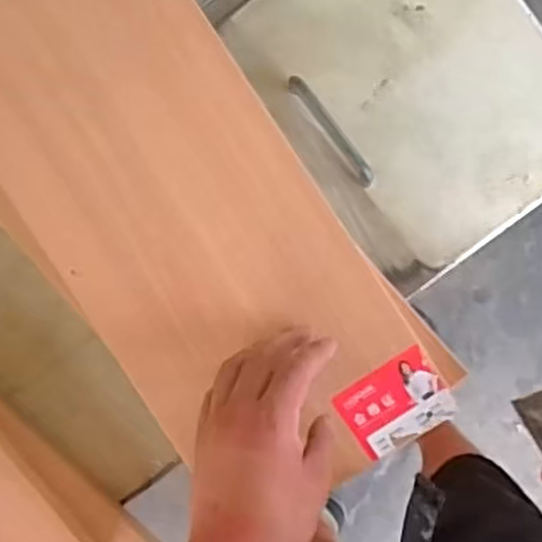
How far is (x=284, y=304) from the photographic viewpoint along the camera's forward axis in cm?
53.9

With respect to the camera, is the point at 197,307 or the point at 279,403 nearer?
the point at 279,403

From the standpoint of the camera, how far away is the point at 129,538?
1.890ft

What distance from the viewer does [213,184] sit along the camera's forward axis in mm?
534

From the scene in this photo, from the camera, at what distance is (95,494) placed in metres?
0.583

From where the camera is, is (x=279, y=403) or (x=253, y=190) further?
(x=253, y=190)

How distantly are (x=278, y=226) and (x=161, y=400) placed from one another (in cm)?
15.2

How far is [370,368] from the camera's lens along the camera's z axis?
0.535 meters

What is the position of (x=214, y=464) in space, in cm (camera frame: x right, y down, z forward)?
(-3.4, 11.6, 45.5)

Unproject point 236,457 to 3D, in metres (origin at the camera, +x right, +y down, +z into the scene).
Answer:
(-0.020, 0.110, 0.445)

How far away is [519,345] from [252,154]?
0.838m

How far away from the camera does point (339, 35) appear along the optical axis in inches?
21.84

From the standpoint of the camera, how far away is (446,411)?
0.536m

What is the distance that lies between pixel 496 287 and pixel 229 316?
0.800m

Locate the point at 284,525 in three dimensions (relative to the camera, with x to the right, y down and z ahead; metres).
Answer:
(0.008, 0.146, 0.435)

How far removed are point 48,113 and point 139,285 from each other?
0.448 feet

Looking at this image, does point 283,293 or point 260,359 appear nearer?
point 260,359

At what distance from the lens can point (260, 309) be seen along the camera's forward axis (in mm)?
540

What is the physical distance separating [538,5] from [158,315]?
908 mm

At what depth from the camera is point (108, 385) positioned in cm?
57.4

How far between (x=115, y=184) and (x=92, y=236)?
1.61 inches
